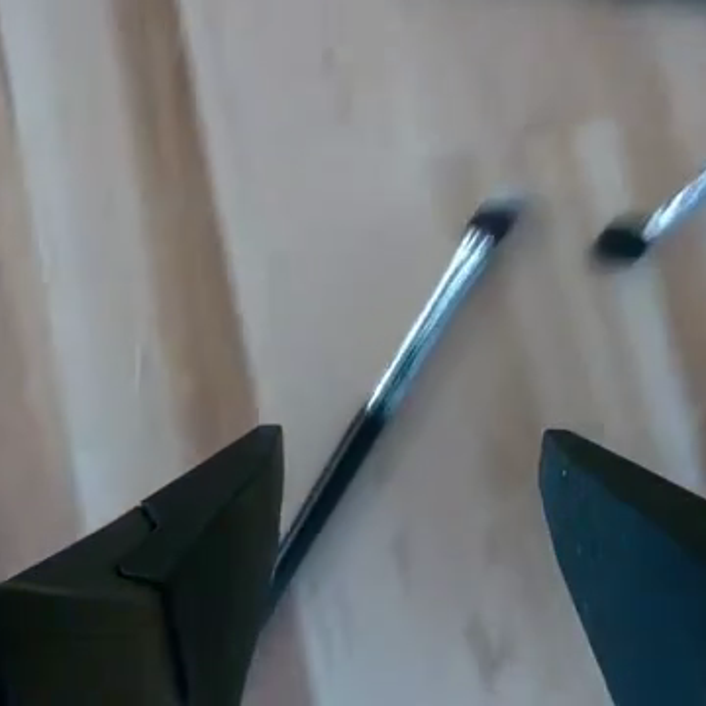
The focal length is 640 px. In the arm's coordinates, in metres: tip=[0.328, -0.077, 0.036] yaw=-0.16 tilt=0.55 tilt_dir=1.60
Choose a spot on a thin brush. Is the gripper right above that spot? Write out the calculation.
Thin brush: at (393, 383)
Going straight down, the gripper lands at: (419, 471)
Gap right in the image ≈ -0.005 m
Gap up in the image ≈ 0.018 m
Image right, in the arm's axes = (cos(yaw), sin(yaw)) = (cos(-0.16), sin(-0.16)) = (0.987, -0.159)
Image up, in the arm's axes = (-sin(yaw), cos(yaw)) = (0.159, 0.987)
Move = gap right · image right + gap up · image up = -0.005 · (0.987, -0.159) + 0.018 · (0.159, 0.987) = (-0.002, 0.019) m
New position = tip + move = (0.328, -0.077) + (-0.002, 0.019) = (0.326, -0.058) m
Length of the move = √((-0.002)² + 0.019²) = 0.019 m
Lined up (within 0.02 m)? 0.019 < 0.02, so yes
